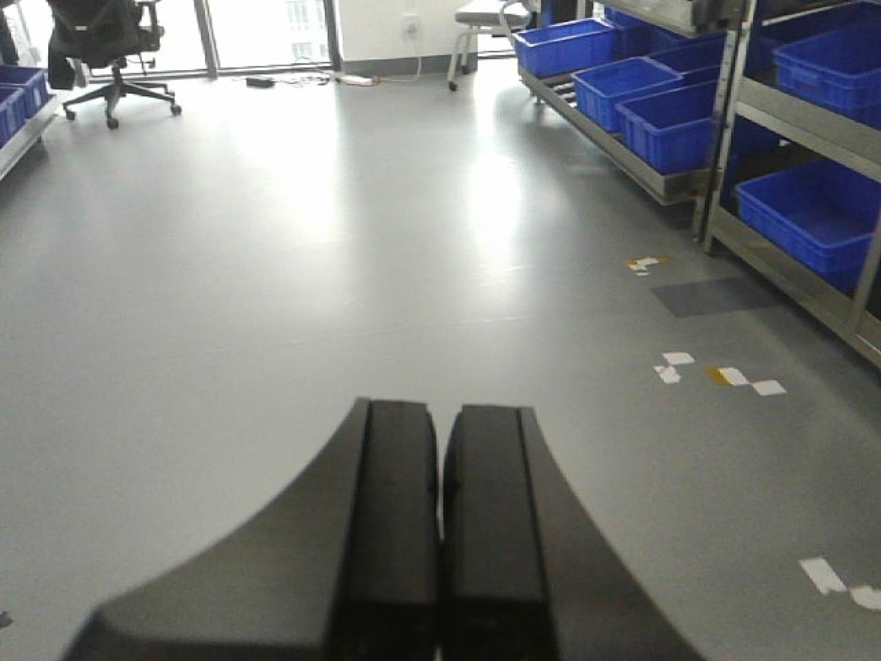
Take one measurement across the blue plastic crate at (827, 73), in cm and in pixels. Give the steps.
Actual size ≈ 15.7 cm
Edge pixels: (827, 33), (827, 103)
Size in the image = 103 - 33 = 70 px
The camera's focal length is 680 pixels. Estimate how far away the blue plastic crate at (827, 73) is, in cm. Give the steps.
Distance from the camera = focal length · actual size / size in the image = 680 · 15.7 / 70 = 152.5 cm
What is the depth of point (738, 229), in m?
1.935
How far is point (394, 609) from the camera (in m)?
0.075
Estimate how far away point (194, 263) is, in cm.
224.4
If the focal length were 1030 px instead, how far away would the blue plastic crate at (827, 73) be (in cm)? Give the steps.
Distance from the camera = focal length · actual size / size in the image = 1030 · 15.7 / 70 = 231.0 cm
